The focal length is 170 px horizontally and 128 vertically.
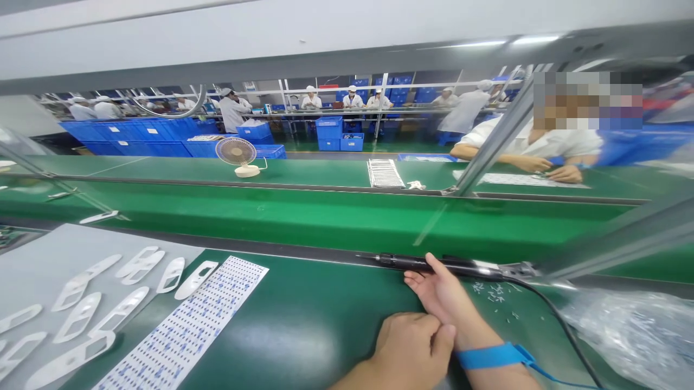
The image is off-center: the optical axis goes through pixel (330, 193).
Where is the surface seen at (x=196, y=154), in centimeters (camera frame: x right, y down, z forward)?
(-189.2, -73.2, 236.5)

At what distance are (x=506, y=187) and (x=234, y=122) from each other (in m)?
4.556

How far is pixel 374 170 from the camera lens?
77.4 cm

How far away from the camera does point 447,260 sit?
34.0 centimetres

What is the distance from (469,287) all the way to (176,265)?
653 mm

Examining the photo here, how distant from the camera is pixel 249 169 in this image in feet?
2.710

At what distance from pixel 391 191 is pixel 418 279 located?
38.4 cm

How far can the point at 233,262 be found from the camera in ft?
1.309

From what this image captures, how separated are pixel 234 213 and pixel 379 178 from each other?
1.875ft

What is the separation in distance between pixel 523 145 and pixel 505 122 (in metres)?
0.695

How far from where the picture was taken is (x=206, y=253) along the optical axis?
429 mm

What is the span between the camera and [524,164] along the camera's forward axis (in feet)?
2.389

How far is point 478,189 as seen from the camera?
2.183 ft

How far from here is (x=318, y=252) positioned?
0.414 m

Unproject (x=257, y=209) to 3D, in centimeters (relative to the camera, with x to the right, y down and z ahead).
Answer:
(-24.9, 7.5, 58.0)

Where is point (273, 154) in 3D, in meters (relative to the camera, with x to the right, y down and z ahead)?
(-0.700, -0.635, 2.093)

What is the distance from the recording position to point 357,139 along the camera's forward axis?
3.419 meters
